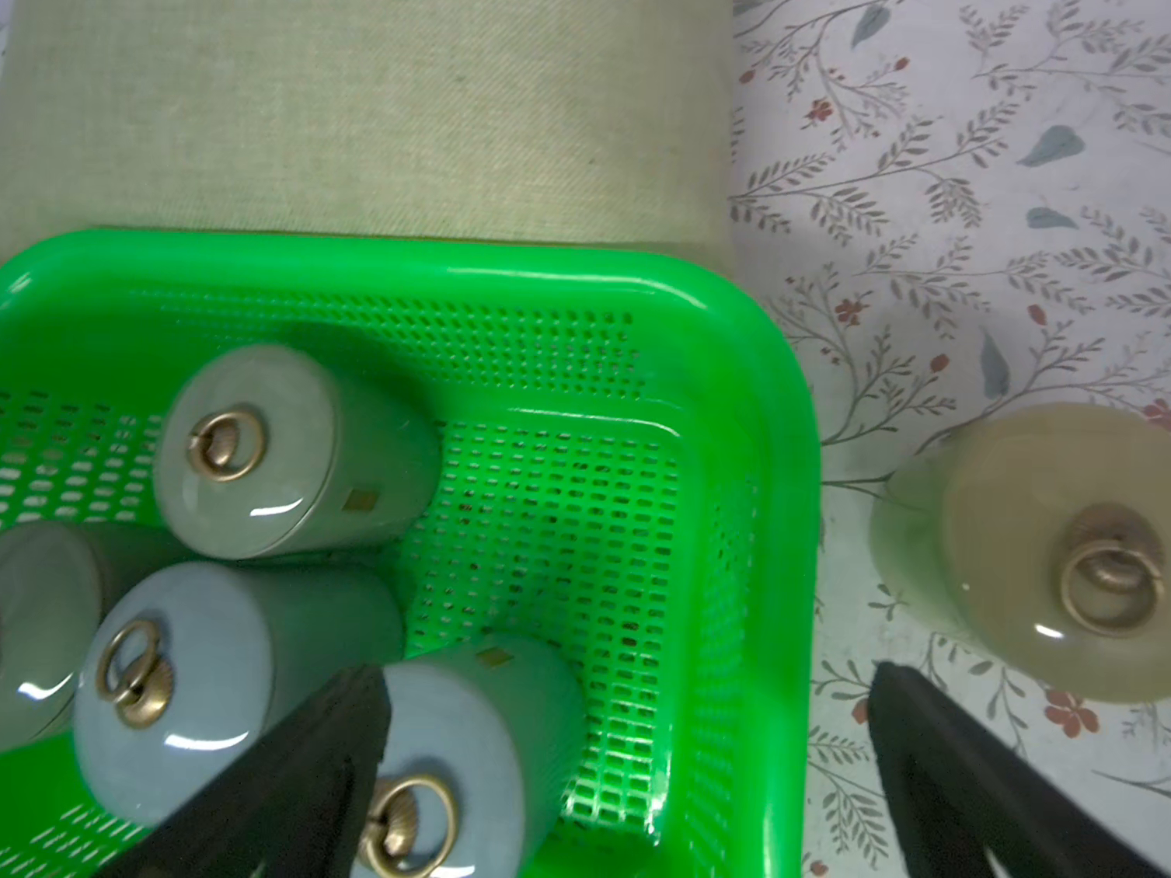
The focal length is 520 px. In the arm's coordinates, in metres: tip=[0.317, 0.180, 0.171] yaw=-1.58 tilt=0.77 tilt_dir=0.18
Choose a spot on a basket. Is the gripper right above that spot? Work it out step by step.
Basket: at (620, 523)
Where the gripper would land: (689, 622)
Gap right in the picture ≈ -0.033 m
Gap up in the picture ≈ 0.042 m
Picture right, in the arm's axes = (cos(yaw), sin(yaw)) = (cos(-1.58), sin(-1.58)) = (-0.009, -1.000)
Picture up, in the arm's axes = (-sin(yaw), cos(yaw)) = (1.000, -0.009)
Move = gap right × picture right + gap up × picture up = -0.033 × (-0.009, -1.000) + 0.042 × (1.000, -0.009) = (0.042, 0.033) m
Goal = tip + move = (0.317, 0.180) + (0.042, 0.033) = (0.359, 0.213) m
Length of the move = √(0.042² + 0.033²) = 0.053 m
Lined up (within 0.02 m)? 0.053 ≥ 0.02, so no
